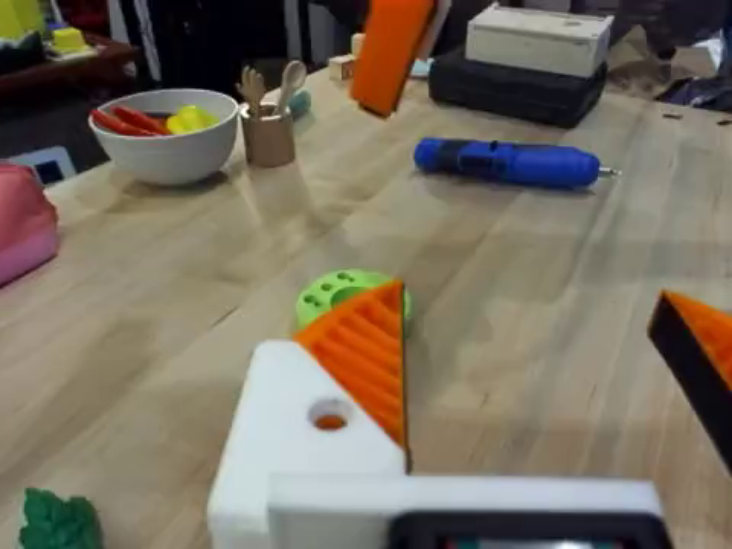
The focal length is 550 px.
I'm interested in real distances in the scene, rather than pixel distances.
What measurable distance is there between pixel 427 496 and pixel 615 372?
13.19 inches

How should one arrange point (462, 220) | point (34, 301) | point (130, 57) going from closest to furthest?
1. point (34, 301)
2. point (462, 220)
3. point (130, 57)

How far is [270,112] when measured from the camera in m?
0.659

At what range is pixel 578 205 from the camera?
586mm

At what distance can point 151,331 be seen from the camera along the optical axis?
433 mm

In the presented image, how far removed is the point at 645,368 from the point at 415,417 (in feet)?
0.572

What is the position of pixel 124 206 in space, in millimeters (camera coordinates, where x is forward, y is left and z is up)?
(593, 250, 70)

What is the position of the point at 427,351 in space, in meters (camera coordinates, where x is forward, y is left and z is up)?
(0.409, -0.046, -0.057)

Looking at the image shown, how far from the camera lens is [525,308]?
0.446m

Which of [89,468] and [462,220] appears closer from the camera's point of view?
[89,468]

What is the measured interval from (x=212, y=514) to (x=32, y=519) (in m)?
0.212

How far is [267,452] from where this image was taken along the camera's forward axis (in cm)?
12.2

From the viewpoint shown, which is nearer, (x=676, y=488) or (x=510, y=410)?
(x=676, y=488)

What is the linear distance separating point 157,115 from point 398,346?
0.610 meters

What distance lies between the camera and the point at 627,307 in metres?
0.446

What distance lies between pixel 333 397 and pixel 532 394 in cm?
27.0

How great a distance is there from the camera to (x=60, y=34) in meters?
1.475

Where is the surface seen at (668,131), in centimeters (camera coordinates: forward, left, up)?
(75.8, -42.5, 20.0)

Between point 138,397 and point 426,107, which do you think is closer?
point 138,397

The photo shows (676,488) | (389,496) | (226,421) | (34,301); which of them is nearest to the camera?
(389,496)

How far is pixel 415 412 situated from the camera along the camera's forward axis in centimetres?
36.2

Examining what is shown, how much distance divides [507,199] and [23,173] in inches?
18.23

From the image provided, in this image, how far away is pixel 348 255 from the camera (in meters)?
0.514
